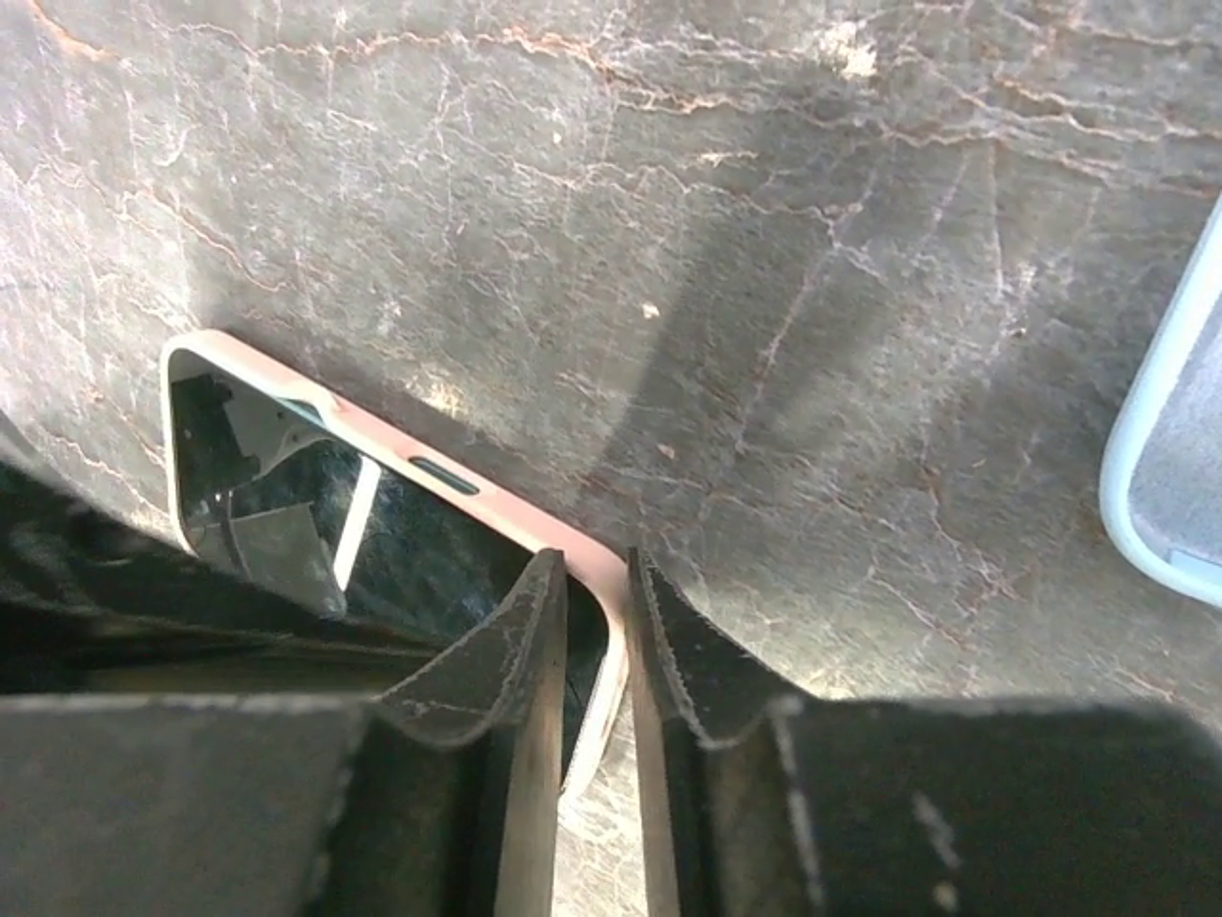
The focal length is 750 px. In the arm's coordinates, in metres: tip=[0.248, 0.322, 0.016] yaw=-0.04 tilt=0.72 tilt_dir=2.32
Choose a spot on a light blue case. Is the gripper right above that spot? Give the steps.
Light blue case: pixel (1169, 461)
Where the gripper would land: (597, 564)
Offset right in the image ≈ 0.086 m
Offset up in the image ≈ 0.038 m
Image right, in the arm's axes = (cos(yaw), sin(yaw)) = (cos(-0.04), sin(-0.04)) = (0.999, -0.040)
Image up, in the arm's axes = (-sin(yaw), cos(yaw)) = (0.040, 0.999)
Move = offset right × image right + offset up × image up = 0.086 × (0.999, -0.040) + 0.038 × (0.040, 0.999) = (0.087, 0.035) m
Target = tip + move = (0.248, 0.322) + (0.087, 0.035) = (0.335, 0.357) m
Length of the move = √(0.087² + 0.035²) = 0.094 m
Lined up (within 0.02 m)? 0.094 ≥ 0.02, so no
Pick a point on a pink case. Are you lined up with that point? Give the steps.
Pink case: pixel (392, 436)
Where the gripper would land: (597, 564)
Offset right in the image ≈ -0.060 m
Offset up in the image ≈ 0.015 m
Image right, in the arm's axes = (cos(yaw), sin(yaw)) = (cos(-0.04), sin(-0.04)) = (0.999, -0.040)
Image up, in the arm's axes = (-sin(yaw), cos(yaw)) = (0.040, 0.999)
Move = offset right × image right + offset up × image up = -0.060 × (0.999, -0.040) + 0.015 × (0.040, 0.999) = (-0.059, 0.017) m
Target = tip + move = (0.248, 0.322) + (-0.059, 0.017) = (0.189, 0.339) m
Length of the move = √((-0.059)² + 0.017²) = 0.061 m
Lined up (within 0.02 m)? 0.061 ≥ 0.02, so no
